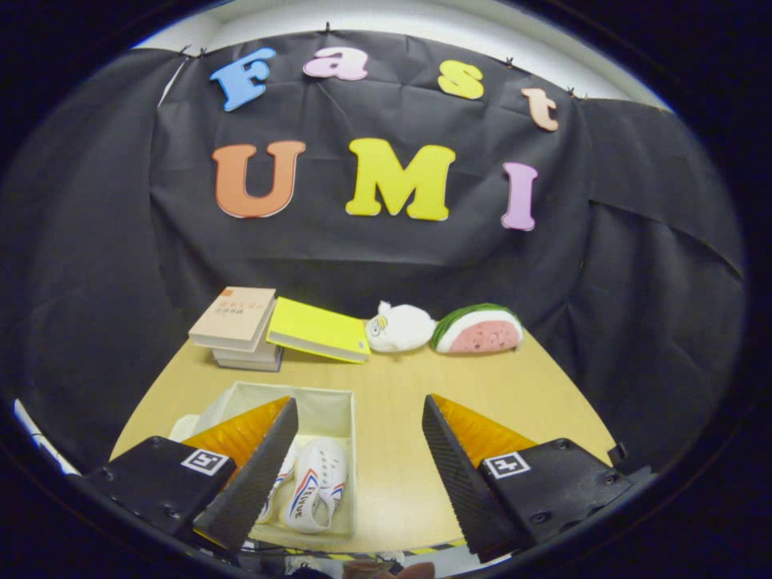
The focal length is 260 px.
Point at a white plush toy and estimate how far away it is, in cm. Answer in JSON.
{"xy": [400, 330], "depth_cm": 52.2}
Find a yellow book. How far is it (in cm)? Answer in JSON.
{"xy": [335, 338], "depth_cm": 52.8}
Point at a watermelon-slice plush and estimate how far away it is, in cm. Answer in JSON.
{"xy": [485, 320], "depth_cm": 52.1}
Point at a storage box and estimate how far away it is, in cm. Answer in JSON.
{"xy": [317, 423], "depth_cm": 31.7}
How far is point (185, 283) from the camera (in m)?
0.79
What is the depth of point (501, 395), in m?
0.41
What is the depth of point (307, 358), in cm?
48.6
